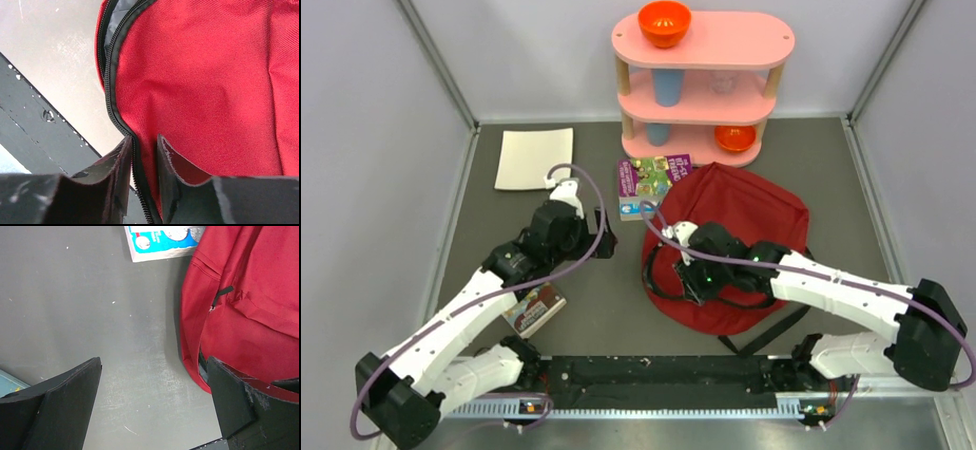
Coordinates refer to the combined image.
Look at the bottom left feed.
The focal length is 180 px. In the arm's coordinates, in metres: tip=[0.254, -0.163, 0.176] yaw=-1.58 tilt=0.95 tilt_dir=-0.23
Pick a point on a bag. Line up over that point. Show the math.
Bag: at (243, 310)
Where the gripper would land: (124, 354)
Offset right in the image ≈ 0.206 m
Offset up in the image ≈ 0.079 m
Image right, in the arm's axes = (cos(yaw), sin(yaw)) = (cos(-1.58), sin(-1.58)) = (-0.009, -1.000)
Image up, in the arm's axes = (-sin(yaw), cos(yaw)) = (1.000, -0.009)
Move = offset right * image right + offset up * image up = 0.206 * (-0.009, -1.000) + 0.079 * (1.000, -0.009) = (0.077, -0.207) m
Target = tip + move = (0.254, -0.163) + (0.077, -0.207) = (0.331, -0.370) m
Distance to move = sqrt(0.077^2 + (-0.207)^2) = 0.221 m
Lined up already (within 0.02 m)? 0.221 >= 0.02, so no
